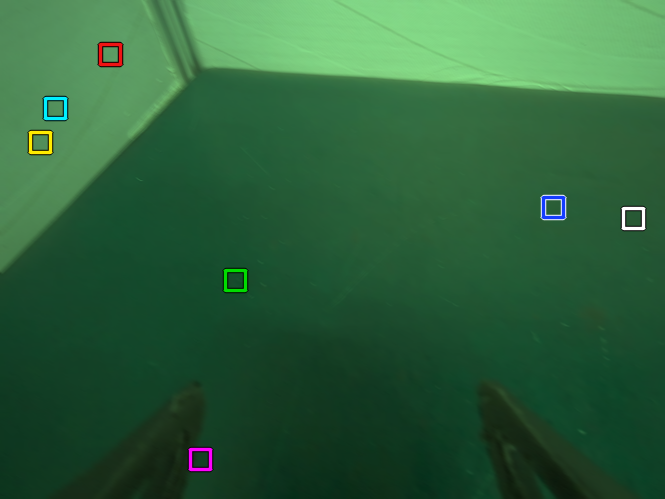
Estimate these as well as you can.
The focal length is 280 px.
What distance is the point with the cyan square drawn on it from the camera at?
262 millimeters
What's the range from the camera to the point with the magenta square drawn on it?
140 millimeters
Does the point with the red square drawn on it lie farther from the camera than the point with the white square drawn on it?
yes
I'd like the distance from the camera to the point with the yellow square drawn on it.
252 millimeters
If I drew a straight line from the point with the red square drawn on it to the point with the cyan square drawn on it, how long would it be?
88 millimeters
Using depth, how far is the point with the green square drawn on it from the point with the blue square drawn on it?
256 millimeters
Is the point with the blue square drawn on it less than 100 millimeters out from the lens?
no
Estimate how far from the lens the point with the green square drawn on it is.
197 millimeters
